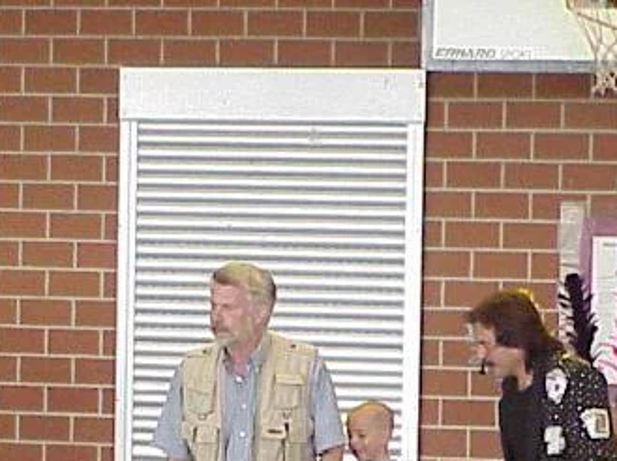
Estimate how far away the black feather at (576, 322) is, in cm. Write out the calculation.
Endpoints: (573, 271), (588, 361)
Actual size: about 36.4 cm
Size in pixels = sqrt((588 - 573)^2 + (361 - 271)^2) = 91 px
Focal length: about 3460 px
Distance = focal length * actual size / size in pixels = 3460 * 36.4 / 91 = 1384.0 cm
